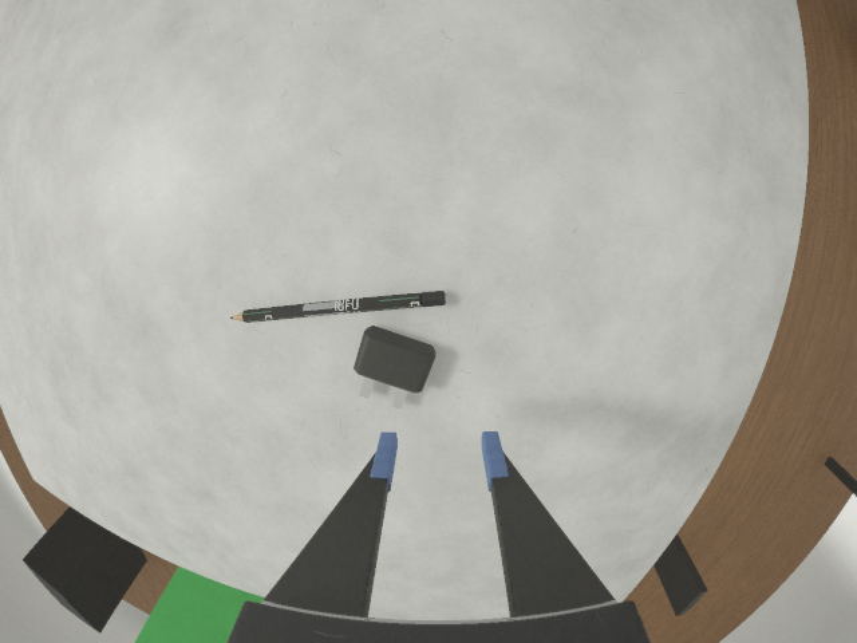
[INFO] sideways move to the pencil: Left by 6 centimeters
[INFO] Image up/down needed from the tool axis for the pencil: Up
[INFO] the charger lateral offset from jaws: Left by 3 centimeters
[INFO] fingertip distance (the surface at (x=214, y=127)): 23 centimeters
